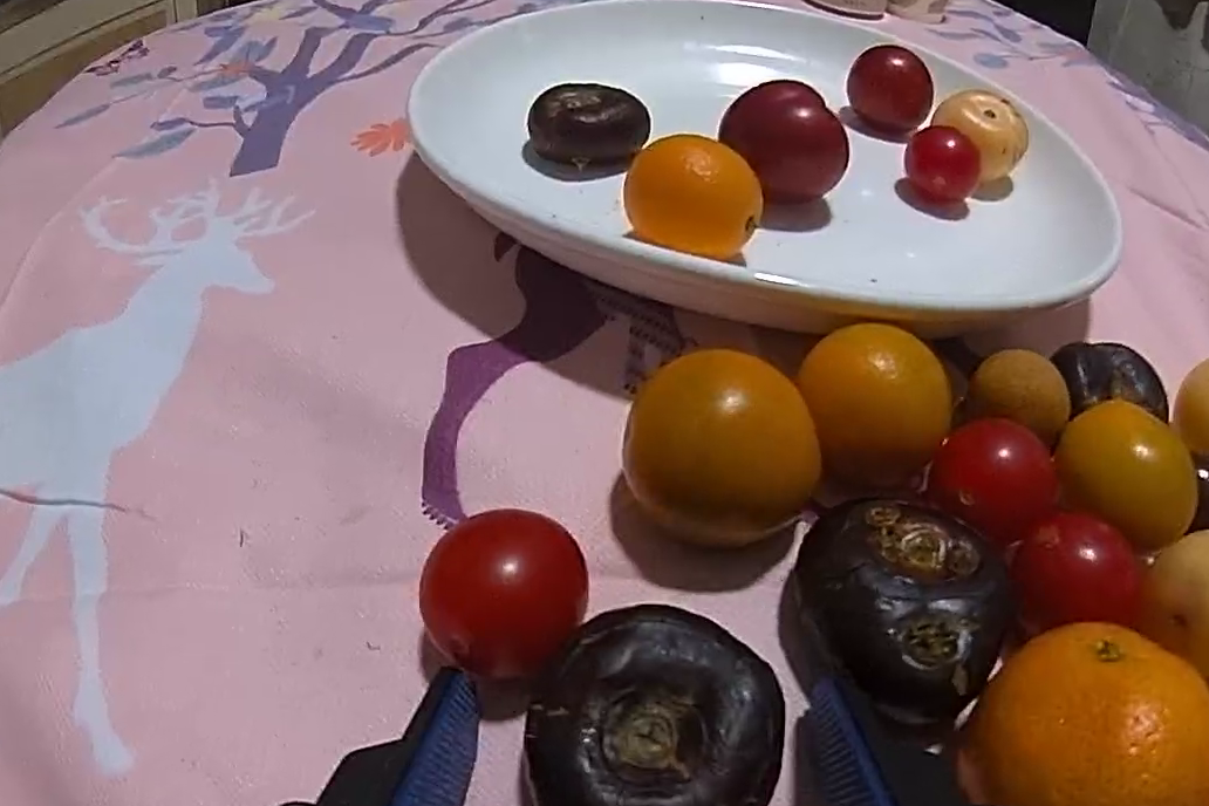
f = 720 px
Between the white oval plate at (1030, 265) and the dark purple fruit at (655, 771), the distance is 20.6 cm.
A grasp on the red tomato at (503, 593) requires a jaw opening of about 2.7 cm.
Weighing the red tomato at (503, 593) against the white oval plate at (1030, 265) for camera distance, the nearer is the red tomato.
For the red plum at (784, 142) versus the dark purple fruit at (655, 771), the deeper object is the red plum.
